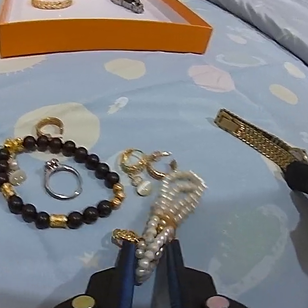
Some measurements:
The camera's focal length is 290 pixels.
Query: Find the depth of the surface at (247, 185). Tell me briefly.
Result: That's 17.3 centimetres.
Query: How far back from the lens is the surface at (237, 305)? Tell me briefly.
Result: About 7.3 centimetres.
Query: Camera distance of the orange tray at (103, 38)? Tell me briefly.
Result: I'd say 24.1 centimetres.
